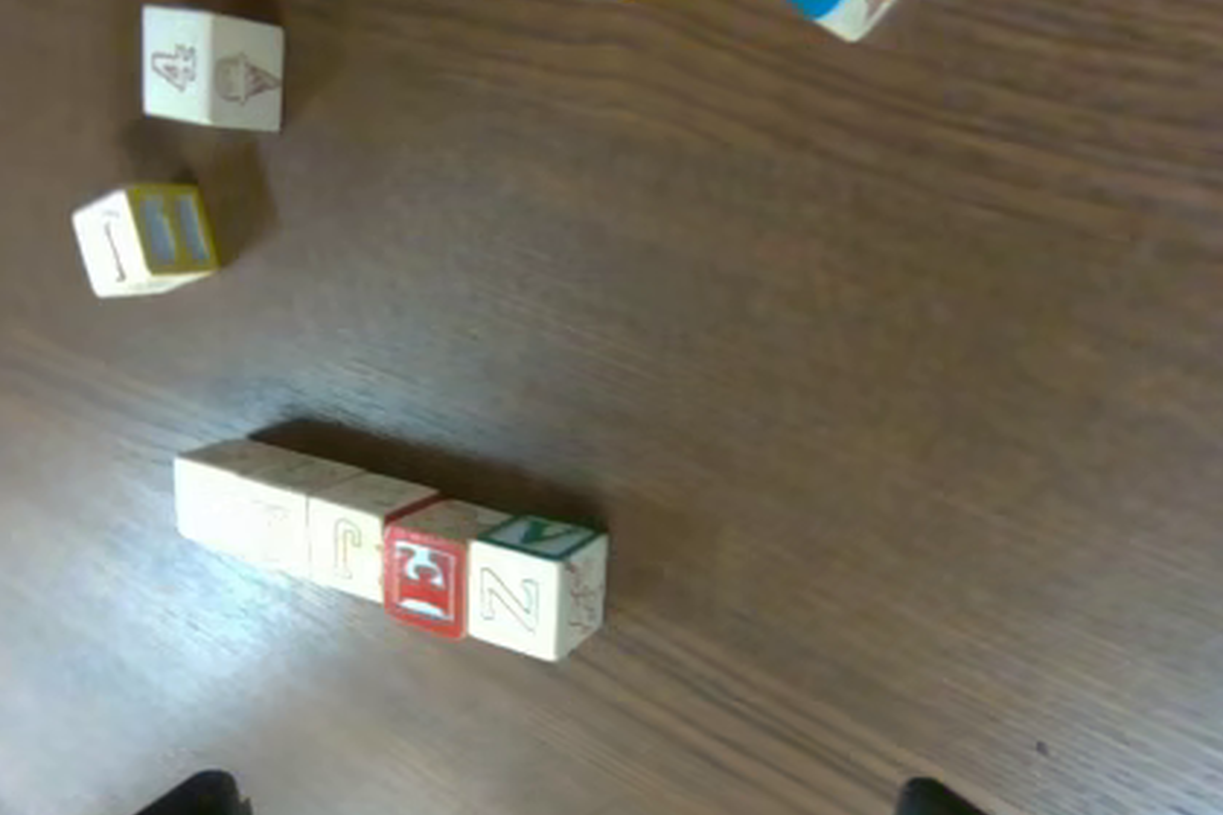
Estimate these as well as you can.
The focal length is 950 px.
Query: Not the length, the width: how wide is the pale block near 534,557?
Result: roughly 3.8 cm
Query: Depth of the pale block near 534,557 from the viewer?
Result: Maybe 25.7 cm.
